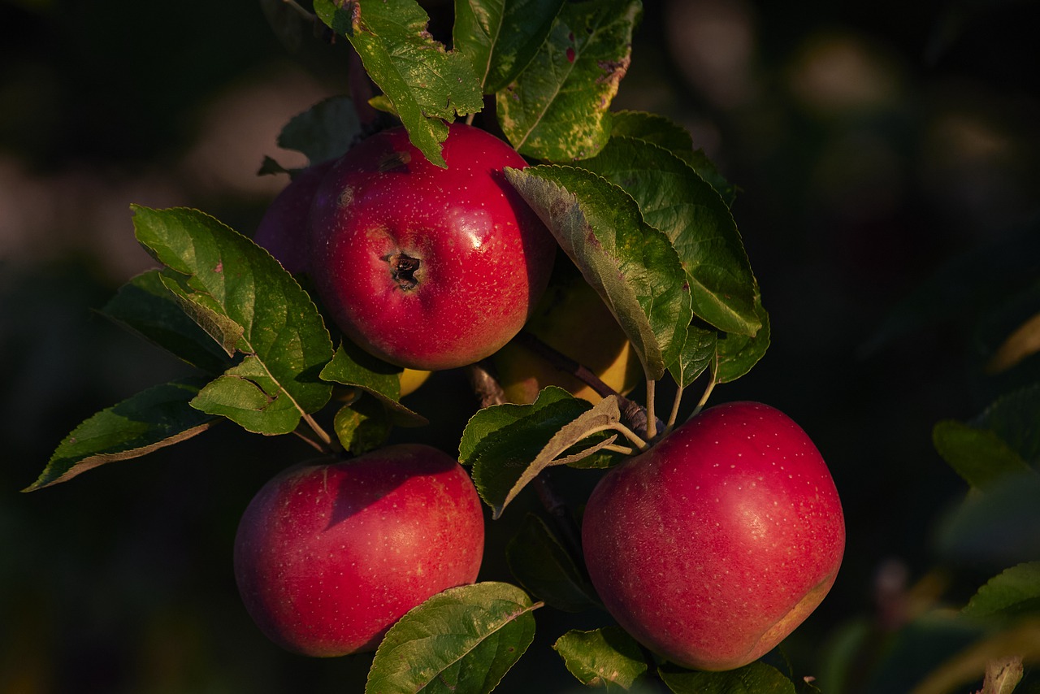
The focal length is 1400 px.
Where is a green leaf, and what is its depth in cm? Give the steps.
Pixel: (244, 318)
Edge pixels: (173, 210), (304, 412)
Size in the image = sqrt((304 - 173)**2 + (412 - 210)**2) = 241 px
Real size ~ 6.6 cm
Distance = focal length * real size / size in the image = 1400 * 6.6 / 241 = 38.3 cm
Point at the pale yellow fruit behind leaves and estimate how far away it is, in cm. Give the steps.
Pixel: (573, 340)
Edge pixels: (495, 370), (623, 332)
Size in the image = sqrt((623 - 495)**2 + (370 - 332)**2) = 134 px
Real size ~ 4.2 cm
Distance = focal length * real size / size in the image = 1400 * 4.2 / 134 = 43.9 cm
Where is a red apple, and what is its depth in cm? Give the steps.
Pixel: (717, 536)
Edge pixels: (627, 630), (810, 440)
Size in the image = sqrt((810 - 627)**2 + (630 - 440)**2) = 264 px
Real size ~ 7.0 cm
Distance = focal length * real size / size in the image = 1400 * 7.0 / 264 = 37.1 cm
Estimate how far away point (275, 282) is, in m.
0.385
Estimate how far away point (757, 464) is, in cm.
37.2
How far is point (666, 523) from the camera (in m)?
0.367
